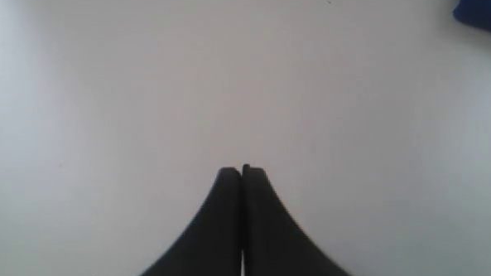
Please estimate how far the blue towel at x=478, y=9 lies ahead of the gripper tips along its pointing axis.
Answer:
9.4 in
To get the tool pointing straight at the blue towel, which way do I go and by how much?
Answer:
right 7.8 in, up 0.5 in
